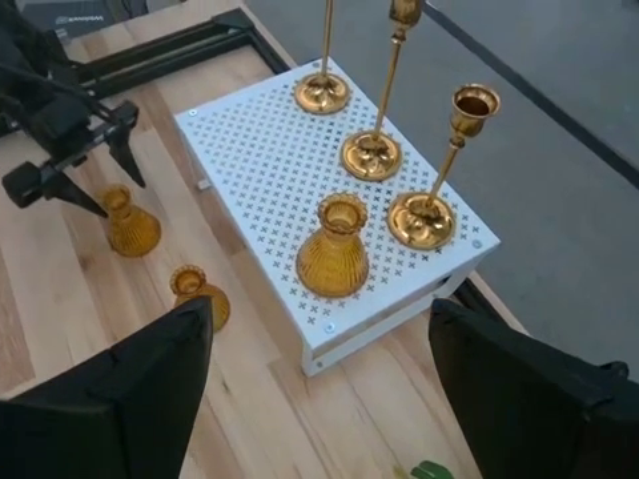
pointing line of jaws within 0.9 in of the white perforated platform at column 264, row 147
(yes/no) no
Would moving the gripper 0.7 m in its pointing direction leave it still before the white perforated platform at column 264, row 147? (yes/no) no
